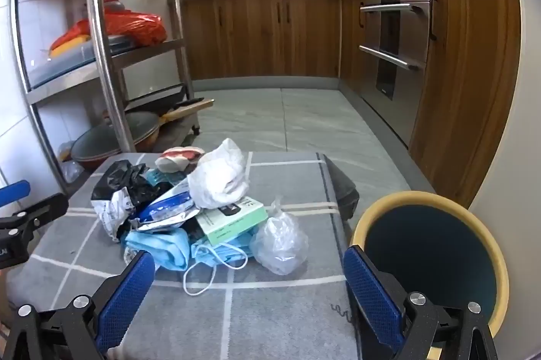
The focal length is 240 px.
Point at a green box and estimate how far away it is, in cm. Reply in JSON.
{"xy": [220, 225], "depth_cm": 23.9}
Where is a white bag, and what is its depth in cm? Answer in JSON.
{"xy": [218, 182], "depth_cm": 26.7}
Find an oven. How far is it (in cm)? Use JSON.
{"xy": [397, 21], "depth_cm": 58.6}
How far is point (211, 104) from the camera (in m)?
0.80
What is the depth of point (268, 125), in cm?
111.7
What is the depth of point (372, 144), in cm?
93.5
